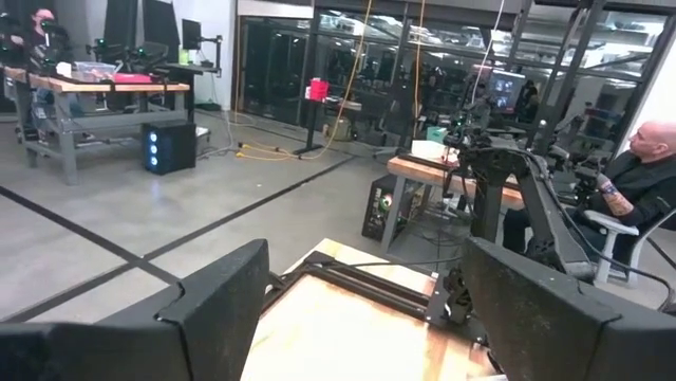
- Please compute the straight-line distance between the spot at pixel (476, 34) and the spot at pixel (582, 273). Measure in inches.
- 172.4 inches.
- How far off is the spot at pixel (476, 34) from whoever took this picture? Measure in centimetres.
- 414.5 centimetres.
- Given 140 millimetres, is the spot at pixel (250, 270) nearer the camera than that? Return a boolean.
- True
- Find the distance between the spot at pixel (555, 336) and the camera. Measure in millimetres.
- 68 millimetres.
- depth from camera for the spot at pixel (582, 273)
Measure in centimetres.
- 51.3 centimetres.
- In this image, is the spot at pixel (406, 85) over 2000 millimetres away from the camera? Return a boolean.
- True
